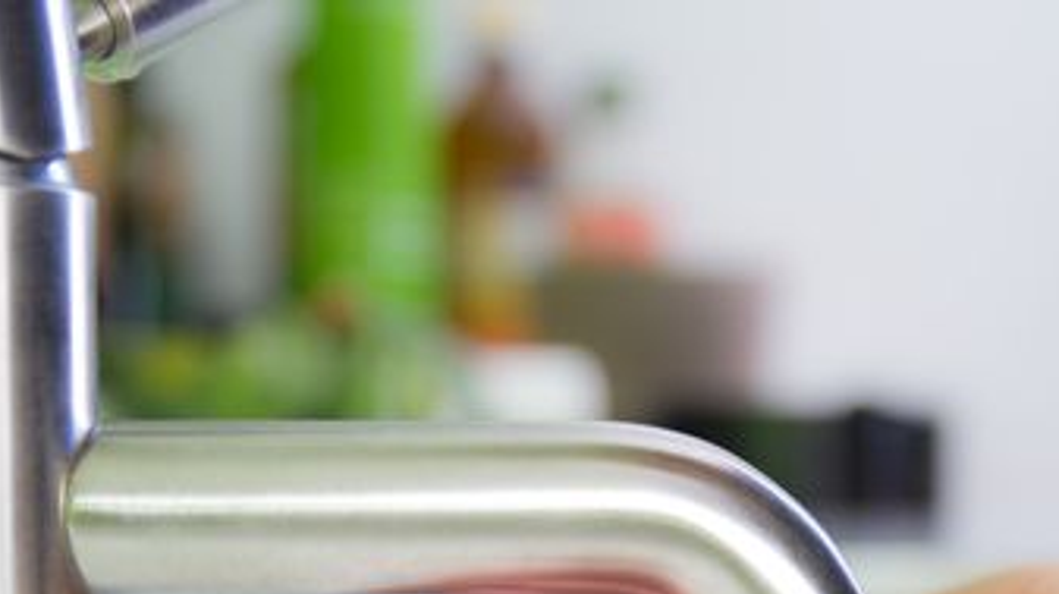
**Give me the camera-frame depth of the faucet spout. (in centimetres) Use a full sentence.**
The camera is separated from the faucet spout by 65.7 centimetres.

